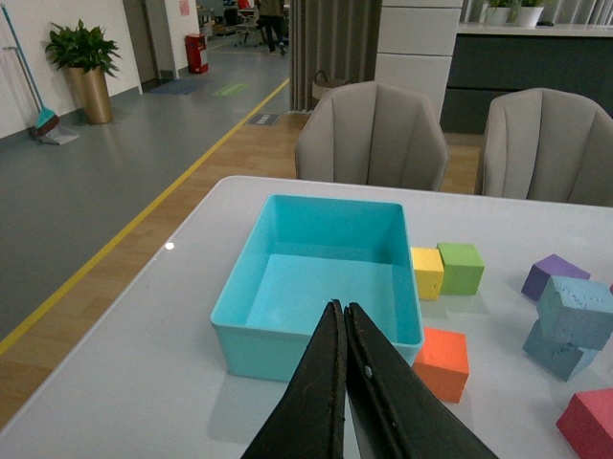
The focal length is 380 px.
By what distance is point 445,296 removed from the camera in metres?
0.61

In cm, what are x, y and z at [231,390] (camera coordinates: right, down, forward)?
(-9.1, 19.1, 46.6)

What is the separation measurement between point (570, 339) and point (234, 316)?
0.41m

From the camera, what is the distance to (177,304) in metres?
0.59

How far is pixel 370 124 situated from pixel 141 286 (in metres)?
0.72

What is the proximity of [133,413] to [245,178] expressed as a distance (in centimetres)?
67.1

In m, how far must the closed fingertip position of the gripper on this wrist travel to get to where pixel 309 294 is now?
0.51

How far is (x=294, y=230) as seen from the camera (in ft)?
2.32

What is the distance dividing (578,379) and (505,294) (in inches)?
6.38

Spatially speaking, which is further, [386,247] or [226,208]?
[226,208]

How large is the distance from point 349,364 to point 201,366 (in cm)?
46.0

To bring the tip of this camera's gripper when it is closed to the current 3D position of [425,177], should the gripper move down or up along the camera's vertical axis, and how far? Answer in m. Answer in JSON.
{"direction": "up", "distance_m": 0.177}

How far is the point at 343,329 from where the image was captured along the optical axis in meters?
0.09

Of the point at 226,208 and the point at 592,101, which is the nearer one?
the point at 226,208

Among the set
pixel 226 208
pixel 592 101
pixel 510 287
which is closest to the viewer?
pixel 510 287

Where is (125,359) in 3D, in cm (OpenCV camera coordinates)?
(-24.0, 16.6, 50.6)

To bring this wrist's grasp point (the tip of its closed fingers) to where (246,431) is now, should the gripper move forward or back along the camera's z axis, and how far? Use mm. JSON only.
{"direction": "forward", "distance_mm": 320}

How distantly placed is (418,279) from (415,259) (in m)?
0.03

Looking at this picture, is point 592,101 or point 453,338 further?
point 592,101

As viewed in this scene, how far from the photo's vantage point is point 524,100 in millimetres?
1052

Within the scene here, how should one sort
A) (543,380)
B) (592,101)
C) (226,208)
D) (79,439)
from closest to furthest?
(79,439), (543,380), (226,208), (592,101)

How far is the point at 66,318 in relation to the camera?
154.6 centimetres

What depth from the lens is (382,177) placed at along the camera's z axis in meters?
1.09

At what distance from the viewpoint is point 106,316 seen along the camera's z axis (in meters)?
0.57

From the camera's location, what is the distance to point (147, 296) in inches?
24.00

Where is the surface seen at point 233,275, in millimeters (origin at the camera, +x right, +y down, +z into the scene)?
(-93, 53, 492)

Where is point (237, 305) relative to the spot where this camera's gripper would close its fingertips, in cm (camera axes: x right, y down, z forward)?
(-10.0, 7.2, 40.5)
